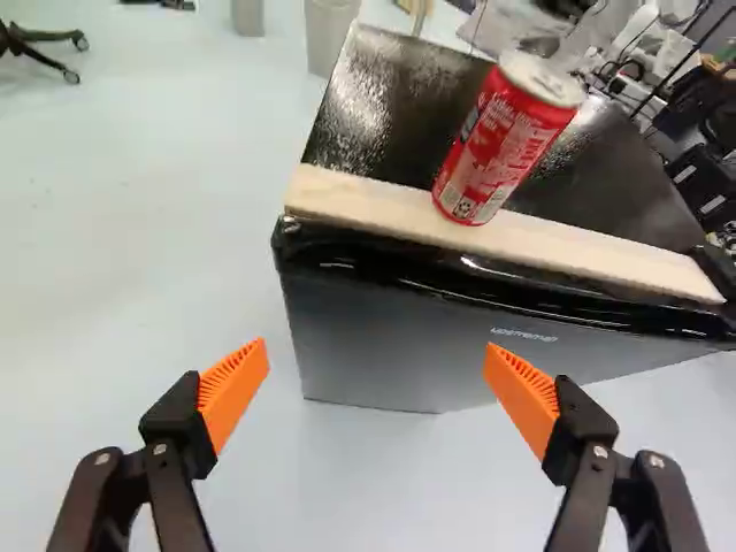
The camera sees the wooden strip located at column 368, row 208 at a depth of 0.232 metres.
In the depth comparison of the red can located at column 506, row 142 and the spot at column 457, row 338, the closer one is the red can located at column 506, row 142.
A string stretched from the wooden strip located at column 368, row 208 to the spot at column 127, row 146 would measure 1.547 metres.
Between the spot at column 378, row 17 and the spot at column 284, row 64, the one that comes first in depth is the spot at column 284, row 64.
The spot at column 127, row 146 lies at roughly 1.180 metres from the camera.
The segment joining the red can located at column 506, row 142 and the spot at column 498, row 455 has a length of 1.036 metres.
